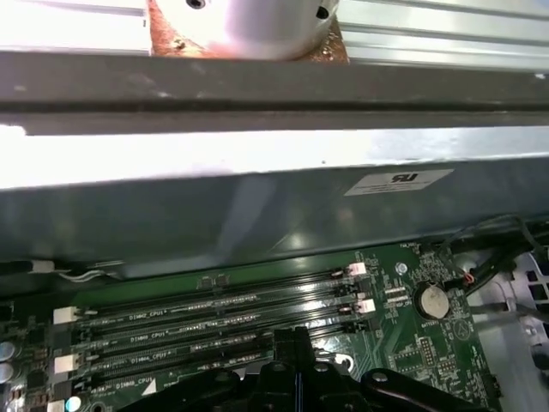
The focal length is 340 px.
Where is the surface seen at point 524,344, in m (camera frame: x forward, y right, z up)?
(0.240, 0.179, -0.096)

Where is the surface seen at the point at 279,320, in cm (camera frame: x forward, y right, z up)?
(18.7, 0.4, -6.1)

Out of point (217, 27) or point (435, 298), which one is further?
point (217, 27)

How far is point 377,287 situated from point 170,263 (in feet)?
0.409

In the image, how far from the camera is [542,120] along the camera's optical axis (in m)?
0.066

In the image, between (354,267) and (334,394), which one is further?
(354,267)

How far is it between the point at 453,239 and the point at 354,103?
0.216m

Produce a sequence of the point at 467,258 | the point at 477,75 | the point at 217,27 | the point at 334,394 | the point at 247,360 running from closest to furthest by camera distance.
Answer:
the point at 477,75
the point at 334,394
the point at 247,360
the point at 217,27
the point at 467,258

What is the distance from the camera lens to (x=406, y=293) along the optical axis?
0.214 metres

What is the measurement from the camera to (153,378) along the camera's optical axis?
0.539 ft

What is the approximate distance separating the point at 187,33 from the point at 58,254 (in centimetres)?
19.1

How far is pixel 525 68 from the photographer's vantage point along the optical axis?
0.348 metres

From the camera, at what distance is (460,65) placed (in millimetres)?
327

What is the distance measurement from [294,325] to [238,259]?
0.049m

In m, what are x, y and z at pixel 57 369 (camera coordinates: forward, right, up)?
(0.142, -0.090, -0.067)

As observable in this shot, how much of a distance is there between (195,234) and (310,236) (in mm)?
57

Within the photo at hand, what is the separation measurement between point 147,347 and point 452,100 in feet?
0.549

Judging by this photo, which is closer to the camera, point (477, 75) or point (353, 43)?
point (477, 75)

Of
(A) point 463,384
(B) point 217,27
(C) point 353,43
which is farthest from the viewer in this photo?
(C) point 353,43

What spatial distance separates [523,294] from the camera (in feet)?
0.820

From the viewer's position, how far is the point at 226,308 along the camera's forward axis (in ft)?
0.597

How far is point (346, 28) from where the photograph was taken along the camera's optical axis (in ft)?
1.009

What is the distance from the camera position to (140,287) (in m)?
0.175
